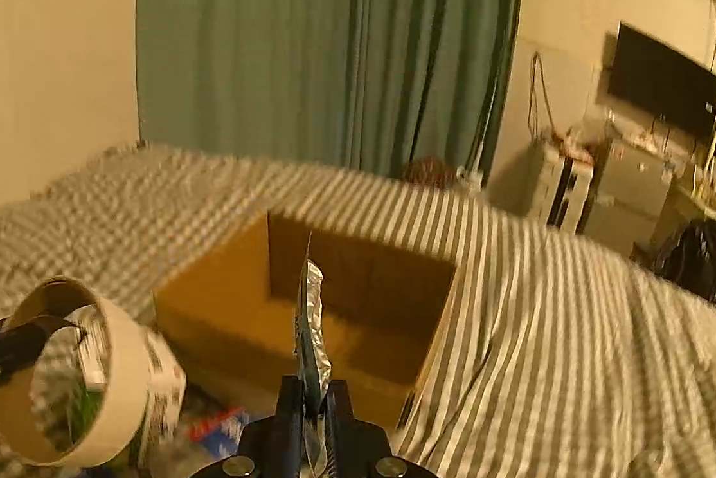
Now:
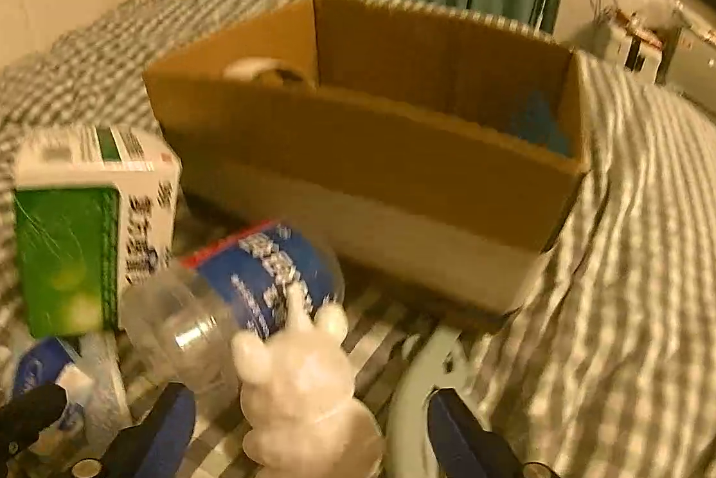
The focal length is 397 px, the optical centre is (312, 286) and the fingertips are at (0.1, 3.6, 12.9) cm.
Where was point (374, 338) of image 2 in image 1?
[301, 476]
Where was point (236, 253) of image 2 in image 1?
[221, 432]
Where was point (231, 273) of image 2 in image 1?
[218, 443]
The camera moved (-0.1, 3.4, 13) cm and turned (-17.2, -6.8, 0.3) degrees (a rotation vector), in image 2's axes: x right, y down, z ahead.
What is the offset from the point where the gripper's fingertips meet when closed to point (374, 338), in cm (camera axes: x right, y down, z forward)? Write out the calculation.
Match in image 1: (301, 476)
Lens distortion: large, but it has little effect on this depth
With the camera's turn undone = (301, 476) rotated by (17.2, 6.8, -0.3) degrees = (348, 345)
Disparity in x = 348 − 374 = -26 px
Pixels from centre = 348 − 312 = 36 px
Depth = (focal length × move right − pixels from centre × move ahead) ÷ disparity = (397 × (-0.1) − 36 × 13) ÷ (-26) = (-39.7 − 468) ÷ (-26) = -507.7 ÷ (-26) = 19.5 cm
Right of the camera = (x − centre x) × depth ÷ focal length = (374 − 312) × 19.5 ÷ 397 = 3.0 cm
Down from the camera = (y − centre y) × depth ÷ focal length = (338 − 286) × 19.5 ÷ 397 = 2.6 cm
From the fingertips = (right, down, depth) − fingertips = (3.0, 2.6, 19.5) − (0.1, 3.6, 12.9) = (2.9, -1.0, 6.6) cm
Would closing now pinch that exact spot? no
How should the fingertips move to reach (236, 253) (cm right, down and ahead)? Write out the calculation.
Match in image 1: (221, 432)
Lens distortion: too large to triangulate
Depth ≈ 16.0 cm
Right of the camera = (x − centre x) × depth ÷ focal length = (236 − 312) × 16.0 ÷ 397 = -3.1 cm
Down from the camera = (y − centre y) × depth ÷ focal length = (253 − 286) × 16.0 ÷ 397 = -1.3 cm
From the fingertips = (right, down, depth) − fingertips = (-3.1, -1.3, 16.0) − (0.1, 3.6, 12.9) = (-3.2, -4.9, 3.1) cm
Would closing now pinch that exact spot? no
